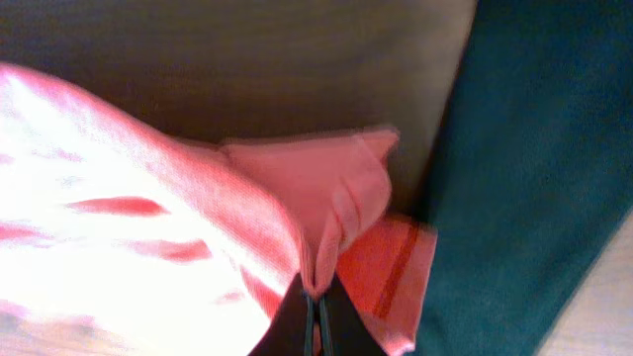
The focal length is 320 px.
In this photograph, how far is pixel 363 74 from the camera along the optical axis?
0.743 ft

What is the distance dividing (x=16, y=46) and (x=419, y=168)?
1.084 ft

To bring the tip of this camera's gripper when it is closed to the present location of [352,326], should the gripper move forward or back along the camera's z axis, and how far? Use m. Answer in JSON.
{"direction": "back", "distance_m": 0.033}

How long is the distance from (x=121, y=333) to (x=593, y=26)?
479mm

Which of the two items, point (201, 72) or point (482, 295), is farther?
point (482, 295)

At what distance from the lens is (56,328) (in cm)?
34.8

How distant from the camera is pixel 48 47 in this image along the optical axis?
24.9 cm

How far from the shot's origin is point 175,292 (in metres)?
0.300

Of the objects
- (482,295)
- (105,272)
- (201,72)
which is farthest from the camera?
(105,272)

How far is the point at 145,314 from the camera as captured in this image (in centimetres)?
32.2

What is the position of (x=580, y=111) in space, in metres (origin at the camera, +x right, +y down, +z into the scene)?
(0.177, -0.043, 0.211)

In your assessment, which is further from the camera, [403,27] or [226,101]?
[226,101]

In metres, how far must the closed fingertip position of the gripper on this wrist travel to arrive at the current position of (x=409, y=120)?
0.172

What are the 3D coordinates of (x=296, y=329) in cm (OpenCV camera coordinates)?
(-0.3, 2.9, 6.1)

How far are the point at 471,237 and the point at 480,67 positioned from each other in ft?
0.412

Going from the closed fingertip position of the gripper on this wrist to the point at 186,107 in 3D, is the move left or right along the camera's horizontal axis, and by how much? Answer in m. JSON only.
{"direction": "left", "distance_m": 0.099}

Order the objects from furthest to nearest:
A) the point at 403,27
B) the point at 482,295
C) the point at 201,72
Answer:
1. the point at 482,295
2. the point at 201,72
3. the point at 403,27

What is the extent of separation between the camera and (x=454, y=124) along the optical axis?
0.226 meters

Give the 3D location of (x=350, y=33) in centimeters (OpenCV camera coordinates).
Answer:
(2.5, -9.8, 21.9)

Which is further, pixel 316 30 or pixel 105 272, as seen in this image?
pixel 105 272

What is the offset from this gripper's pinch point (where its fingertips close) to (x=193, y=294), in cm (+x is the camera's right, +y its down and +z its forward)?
(-11.2, 7.5, 20.3)

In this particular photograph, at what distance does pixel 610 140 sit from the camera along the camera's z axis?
0.214m

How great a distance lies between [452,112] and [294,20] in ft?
0.418

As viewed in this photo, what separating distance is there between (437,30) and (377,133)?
3.11 inches

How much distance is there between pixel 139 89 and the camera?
0.822 feet

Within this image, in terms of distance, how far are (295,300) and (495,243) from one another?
228mm

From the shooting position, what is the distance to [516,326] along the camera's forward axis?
0.268 meters
